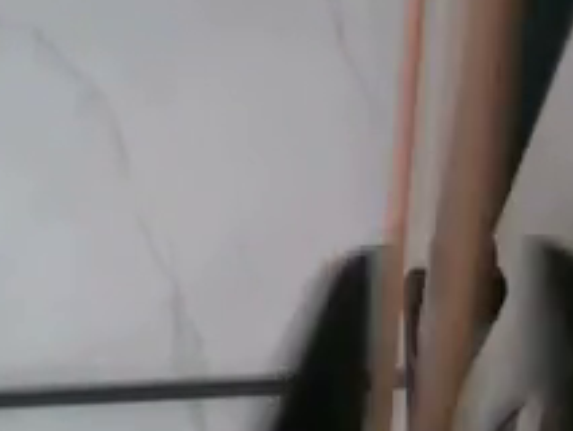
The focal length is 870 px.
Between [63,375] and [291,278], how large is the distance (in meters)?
0.298

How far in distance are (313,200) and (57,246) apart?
32.4cm

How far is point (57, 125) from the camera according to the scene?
3.881 feet

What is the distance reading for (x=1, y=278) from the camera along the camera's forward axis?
3.693 feet

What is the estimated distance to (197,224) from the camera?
3.669 feet

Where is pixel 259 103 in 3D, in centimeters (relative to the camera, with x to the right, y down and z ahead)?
(-3.1, -14.2, 116.0)

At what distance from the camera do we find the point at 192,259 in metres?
1.105

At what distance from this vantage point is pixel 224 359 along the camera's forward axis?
41.69 inches

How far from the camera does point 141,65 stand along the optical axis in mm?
1196

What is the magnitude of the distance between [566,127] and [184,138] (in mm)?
491

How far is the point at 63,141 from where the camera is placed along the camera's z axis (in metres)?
1.175

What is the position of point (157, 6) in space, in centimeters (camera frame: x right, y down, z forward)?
(-16.7, -27.5, 122.0)

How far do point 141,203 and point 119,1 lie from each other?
0.288 metres

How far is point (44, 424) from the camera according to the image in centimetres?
105.9

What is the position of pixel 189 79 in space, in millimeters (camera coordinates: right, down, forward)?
(-122, -174, 1182)

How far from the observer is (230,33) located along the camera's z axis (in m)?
1.196
